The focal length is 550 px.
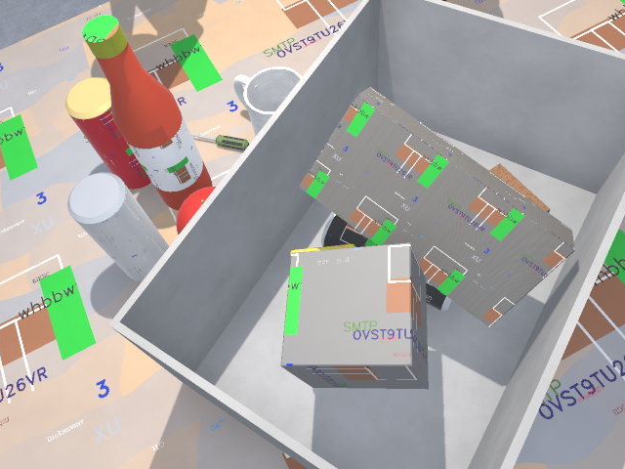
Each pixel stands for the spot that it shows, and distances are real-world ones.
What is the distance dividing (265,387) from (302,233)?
164mm

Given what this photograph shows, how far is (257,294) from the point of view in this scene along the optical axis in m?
0.551

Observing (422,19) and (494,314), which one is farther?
(422,19)

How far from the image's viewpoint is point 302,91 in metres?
0.458

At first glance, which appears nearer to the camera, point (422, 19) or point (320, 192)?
point (320, 192)

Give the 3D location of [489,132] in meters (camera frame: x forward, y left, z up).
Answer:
(0.579, -0.183, 0.106)

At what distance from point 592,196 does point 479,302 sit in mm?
223

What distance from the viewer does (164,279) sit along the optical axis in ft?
1.303

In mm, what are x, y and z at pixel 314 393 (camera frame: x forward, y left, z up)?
(500, -2, -145)

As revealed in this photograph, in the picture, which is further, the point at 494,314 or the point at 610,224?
the point at 494,314

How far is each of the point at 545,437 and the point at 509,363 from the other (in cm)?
6.4

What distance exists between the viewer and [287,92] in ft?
2.023

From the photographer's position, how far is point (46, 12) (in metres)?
1.876

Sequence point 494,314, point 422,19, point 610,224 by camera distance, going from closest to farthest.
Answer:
point 610,224, point 494,314, point 422,19

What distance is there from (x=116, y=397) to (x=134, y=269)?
12.4 centimetres

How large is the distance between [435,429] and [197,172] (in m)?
0.340

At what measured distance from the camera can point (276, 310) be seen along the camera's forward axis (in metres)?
0.541

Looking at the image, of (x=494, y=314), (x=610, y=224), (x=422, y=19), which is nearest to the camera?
(x=610, y=224)

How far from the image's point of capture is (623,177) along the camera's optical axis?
42.6cm

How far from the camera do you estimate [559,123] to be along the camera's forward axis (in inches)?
20.48

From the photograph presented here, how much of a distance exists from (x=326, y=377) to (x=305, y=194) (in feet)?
0.731

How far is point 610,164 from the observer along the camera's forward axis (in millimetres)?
527

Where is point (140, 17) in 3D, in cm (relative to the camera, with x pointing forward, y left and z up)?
(77.4, 24.8, 31.2)
